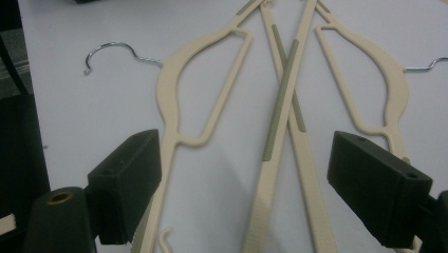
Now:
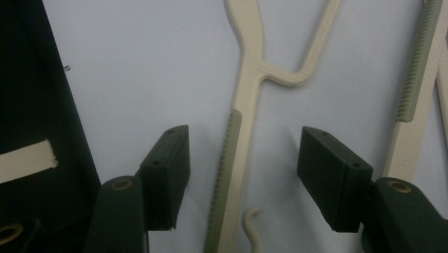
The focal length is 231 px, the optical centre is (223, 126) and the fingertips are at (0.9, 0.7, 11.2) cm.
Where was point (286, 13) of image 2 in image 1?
[195, 102]
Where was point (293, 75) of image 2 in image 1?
[197, 139]
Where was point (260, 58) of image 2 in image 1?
[175, 131]
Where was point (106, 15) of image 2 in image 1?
[77, 111]
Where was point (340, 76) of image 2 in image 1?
[228, 137]
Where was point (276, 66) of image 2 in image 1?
[186, 135]
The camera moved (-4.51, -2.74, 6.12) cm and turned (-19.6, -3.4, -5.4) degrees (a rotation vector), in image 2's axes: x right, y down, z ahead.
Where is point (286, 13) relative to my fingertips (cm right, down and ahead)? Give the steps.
In image 1: (195, 102)
Lens distortion: small
Corrected for the turn = (195, 102) rotated by (19.6, 3.4, 5.4) degrees = (213, 14)
Shift in x = 213 - 286 = -73 px
Pixels from centre = 213 - 223 = -10 px
Depth = (focal length × move right - pixels from centre × move ahead) / shift = (231 × (-4.51) - (-10) × 6.12) / (-73) = (-1041.81 - (-61.2)) / (-73) = -980.61 / (-73) = 13.4 cm
Right of the camera ≈ 3.7 cm
Down from the camera ≈ -6.7 cm
Offset = (right, down, depth) - fingertips = (3.7, -6.7, 13.4) - (0.9, 0.7, 11.2) = (2.8, -7.4, 2.2) cm
Between the fingers? no
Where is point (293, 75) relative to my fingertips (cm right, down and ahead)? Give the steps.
In image 1: (197, 139)
Lens distortion: small
Corrected for the turn = (197, 139) rotated by (19.6, 3.4, 5.4) degrees = (213, 56)
Shift in x = 213 - 293 = -80 px
Pixels from centre = 213 - 223 = -10 px
Depth = (focal length × move right - pixels from centre × move ahead) / shift = (231 × (-4.51) - (-10) × 6.12) / (-80) = (-1041.81 - (-61.2)) / (-80) = -980.61 / (-80) = 12.3 cm
Right of the camera = (x - centre x) × depth / focal length = (293 - 223) × 12.3 / 231 = 3.7 cm
Down from the camera = (y - centre y) × depth / focal length = (75 - 126) × 12.3 / 231 = -2.7 cm
Offset = (right, down, depth) - fingertips = (3.7, -2.7, 12.3) - (0.9, 0.7, 11.2) = (2.8, -3.4, 1.1) cm
Between the fingers? no
